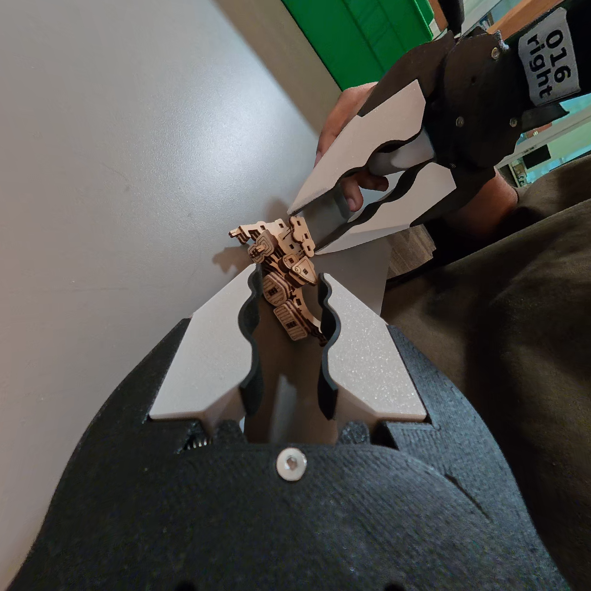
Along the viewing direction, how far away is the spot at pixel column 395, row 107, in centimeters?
14.1 cm.
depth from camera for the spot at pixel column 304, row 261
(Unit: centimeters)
14.9 cm.
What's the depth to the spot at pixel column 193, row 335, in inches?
3.4 in.
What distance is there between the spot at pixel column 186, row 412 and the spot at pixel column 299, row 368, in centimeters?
10.3 cm.
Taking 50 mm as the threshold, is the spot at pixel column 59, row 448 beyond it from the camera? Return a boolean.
True
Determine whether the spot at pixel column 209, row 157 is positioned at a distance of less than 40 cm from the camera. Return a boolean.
True
